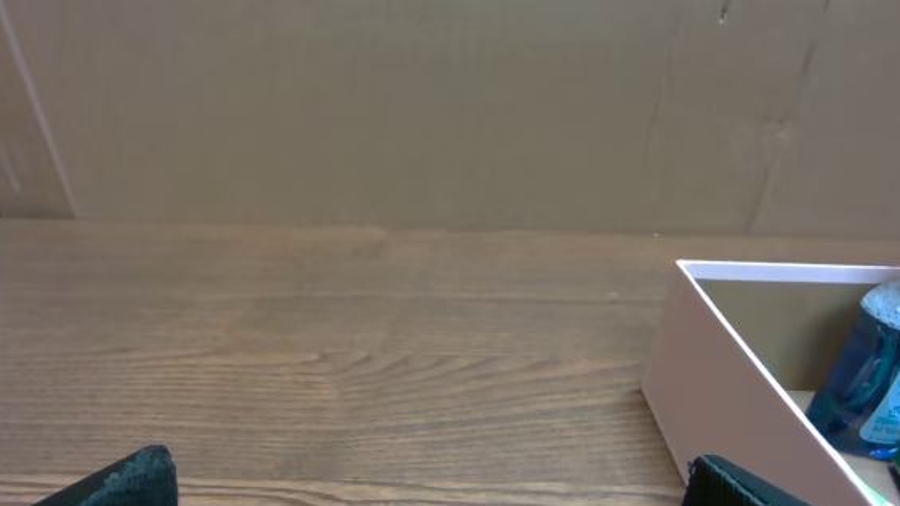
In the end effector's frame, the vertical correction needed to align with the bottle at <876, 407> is 4.7 inches down.
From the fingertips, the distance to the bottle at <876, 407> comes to 12.9 inches.
